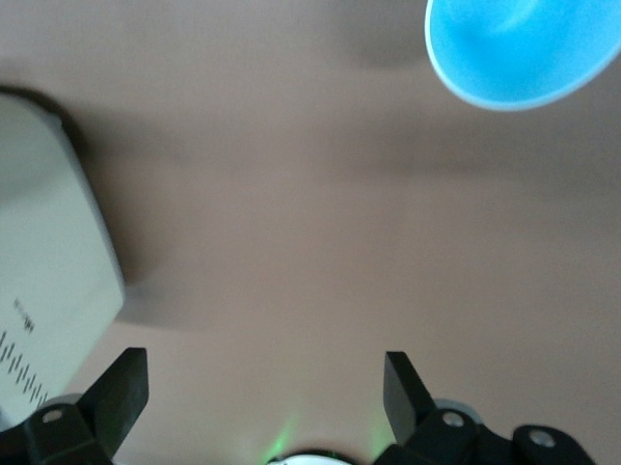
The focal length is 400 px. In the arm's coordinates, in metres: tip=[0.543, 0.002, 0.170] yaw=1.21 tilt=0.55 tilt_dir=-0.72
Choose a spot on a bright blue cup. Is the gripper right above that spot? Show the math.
Bright blue cup: at (518, 36)
Where the gripper would land: (325, 171)
Gap right in the picture ≈ 0.107 m
Gap up in the picture ≈ 0.101 m
Picture right, in the arm's axes = (cos(yaw), sin(yaw)) = (cos(1.21), sin(1.21)) = (0.353, 0.936)
Picture up, in the arm's axes = (-sin(yaw), cos(yaw)) = (-0.936, 0.353)
Move = gap right × picture right + gap up × picture up = 0.107 × (0.353, 0.936) + 0.101 × (-0.936, 0.353) = (-0.057, 0.136) m
New position = tip + move = (0.543, 0.002) + (-0.057, 0.136) = (0.486, 0.138) m
Length of the move = √((-0.057)² + 0.136²) = 0.147 m
Lined up (within 0.02 m)? 0.147 ≥ 0.02, so no
